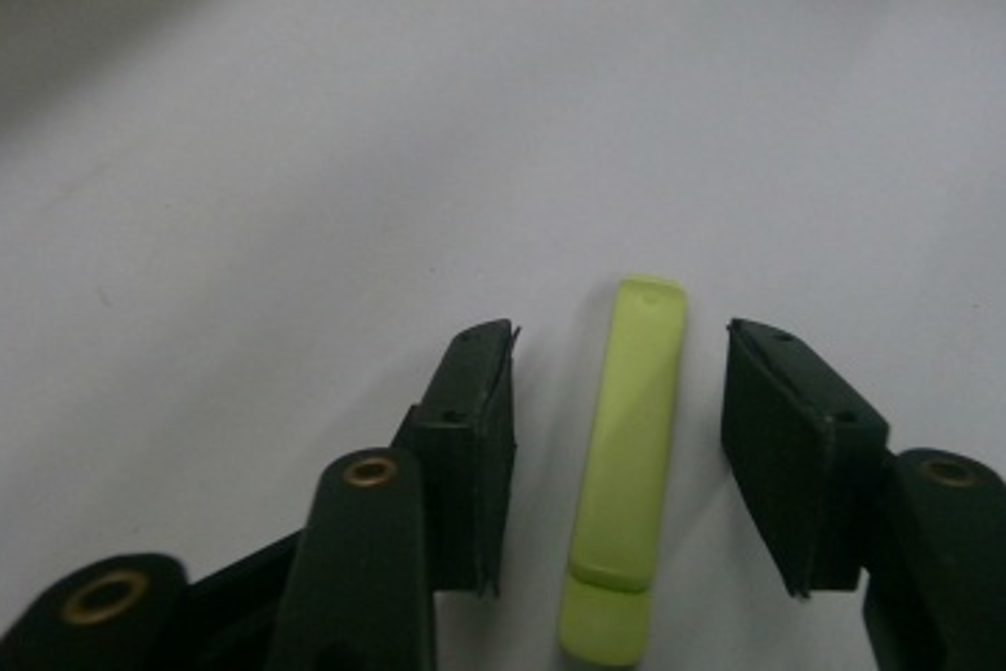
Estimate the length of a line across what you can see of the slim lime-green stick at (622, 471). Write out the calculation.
True span ≈ 1.3 cm
Opposite edges: (584, 466), (667, 477)
Span in the image = √((667 − 584)² + (477 − 466)²) = 84 px
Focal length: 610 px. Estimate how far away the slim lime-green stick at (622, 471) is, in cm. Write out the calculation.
Depth = focal length × true span / span in the image = 610 × 1.3 / 84 = 9.4 cm
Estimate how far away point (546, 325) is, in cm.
11.9
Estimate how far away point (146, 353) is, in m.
0.114
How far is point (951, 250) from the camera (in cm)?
13.0
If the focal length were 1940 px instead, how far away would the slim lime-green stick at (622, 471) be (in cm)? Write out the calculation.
Depth = focal length × true span / span in the image = 1940 × 1.3 / 84 = 30.0 cm
